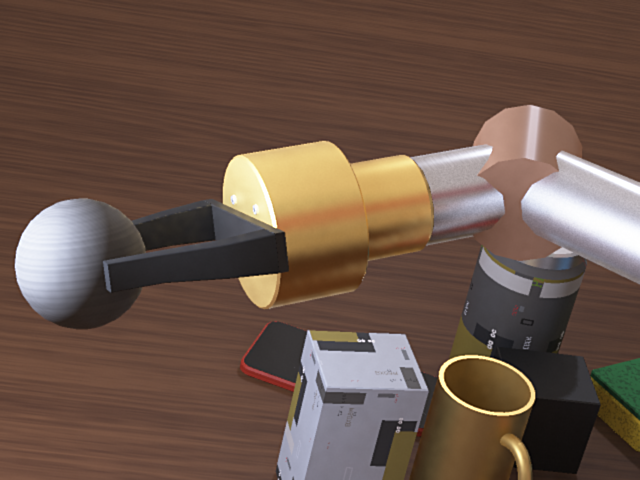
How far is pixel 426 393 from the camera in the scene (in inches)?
42.74

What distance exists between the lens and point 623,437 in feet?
4.255

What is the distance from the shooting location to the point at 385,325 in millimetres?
1375

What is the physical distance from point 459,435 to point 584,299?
0.395 m

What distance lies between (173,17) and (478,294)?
0.693m

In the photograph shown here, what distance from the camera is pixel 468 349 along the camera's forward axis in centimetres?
128.9

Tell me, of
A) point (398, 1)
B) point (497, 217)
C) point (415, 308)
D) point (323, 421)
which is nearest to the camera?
point (497, 217)

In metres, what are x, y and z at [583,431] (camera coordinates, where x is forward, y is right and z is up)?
(1.226, 0.199, -0.144)

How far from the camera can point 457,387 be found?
116.7 cm

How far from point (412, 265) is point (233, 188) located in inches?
23.94

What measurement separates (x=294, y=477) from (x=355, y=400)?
9.0 centimetres

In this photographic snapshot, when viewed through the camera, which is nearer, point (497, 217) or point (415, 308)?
point (497, 217)

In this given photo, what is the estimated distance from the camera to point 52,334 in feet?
4.177

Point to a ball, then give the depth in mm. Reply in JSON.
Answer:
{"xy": [76, 263], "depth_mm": 799}

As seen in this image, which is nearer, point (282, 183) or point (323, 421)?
point (282, 183)

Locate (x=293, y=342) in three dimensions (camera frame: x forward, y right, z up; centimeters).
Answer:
(131.3, -2.1, -8.3)

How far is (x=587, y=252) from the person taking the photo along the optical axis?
861 mm

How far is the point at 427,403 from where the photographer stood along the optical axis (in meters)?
1.277
